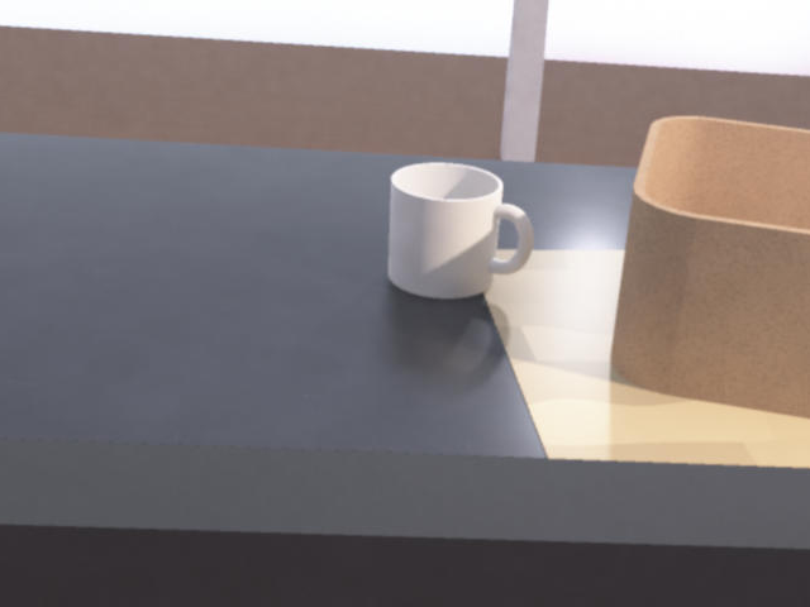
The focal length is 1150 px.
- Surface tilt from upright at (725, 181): 0°
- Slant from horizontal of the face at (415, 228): 90°
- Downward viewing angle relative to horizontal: 26°
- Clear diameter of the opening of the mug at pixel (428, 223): 7.1 cm
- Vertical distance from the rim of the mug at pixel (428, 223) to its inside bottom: 6.3 cm
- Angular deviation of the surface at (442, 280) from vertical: 1°
